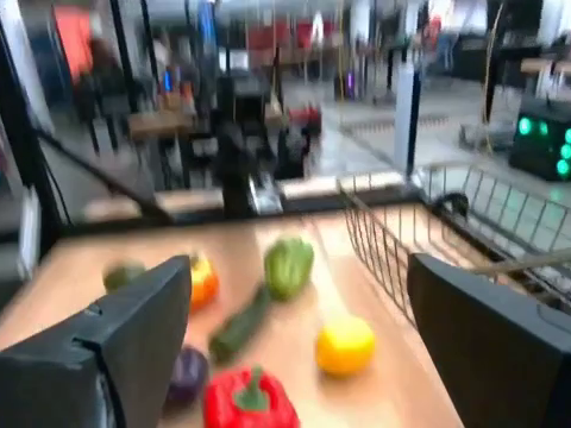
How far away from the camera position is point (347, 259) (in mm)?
615

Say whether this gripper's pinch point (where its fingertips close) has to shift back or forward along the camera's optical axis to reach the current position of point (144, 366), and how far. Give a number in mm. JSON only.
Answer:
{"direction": "back", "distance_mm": 35}

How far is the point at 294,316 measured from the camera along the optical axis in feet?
1.629

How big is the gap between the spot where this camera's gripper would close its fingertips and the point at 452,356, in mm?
42

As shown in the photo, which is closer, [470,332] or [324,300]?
[470,332]

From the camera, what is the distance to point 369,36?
15.127 ft

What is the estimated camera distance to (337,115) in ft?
15.889

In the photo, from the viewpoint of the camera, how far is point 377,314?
1.619ft

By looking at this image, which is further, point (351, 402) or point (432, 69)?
point (432, 69)

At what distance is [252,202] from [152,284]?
2.405 ft

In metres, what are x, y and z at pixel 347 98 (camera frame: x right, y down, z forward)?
(0.772, -1.446, 4.870)

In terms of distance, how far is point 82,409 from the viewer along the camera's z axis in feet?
0.178

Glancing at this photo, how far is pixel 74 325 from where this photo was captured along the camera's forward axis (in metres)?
0.066

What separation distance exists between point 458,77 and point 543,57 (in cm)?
84.2

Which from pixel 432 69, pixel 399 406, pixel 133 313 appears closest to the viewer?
pixel 133 313

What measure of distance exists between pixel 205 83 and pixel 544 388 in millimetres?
602

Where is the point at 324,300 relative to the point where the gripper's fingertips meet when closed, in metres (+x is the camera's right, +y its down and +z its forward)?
(0.048, 0.098, 0.416)

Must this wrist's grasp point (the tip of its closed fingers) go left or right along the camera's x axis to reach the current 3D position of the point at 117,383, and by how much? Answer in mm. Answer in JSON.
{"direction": "left", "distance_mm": 32}

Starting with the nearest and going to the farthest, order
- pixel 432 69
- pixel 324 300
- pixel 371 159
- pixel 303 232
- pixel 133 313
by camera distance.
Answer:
pixel 133 313, pixel 324 300, pixel 303 232, pixel 371 159, pixel 432 69

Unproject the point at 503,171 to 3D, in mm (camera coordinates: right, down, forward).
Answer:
(2105, -408, 3856)

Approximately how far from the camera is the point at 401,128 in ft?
13.675

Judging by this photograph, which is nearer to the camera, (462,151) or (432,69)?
(462,151)

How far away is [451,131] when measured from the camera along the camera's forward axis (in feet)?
15.890

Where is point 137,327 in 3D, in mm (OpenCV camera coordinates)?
(-28, 22, 71)

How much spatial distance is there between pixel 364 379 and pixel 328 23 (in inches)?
187.59

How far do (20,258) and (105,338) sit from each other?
27.53 inches

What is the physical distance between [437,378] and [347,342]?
9.9 centimetres
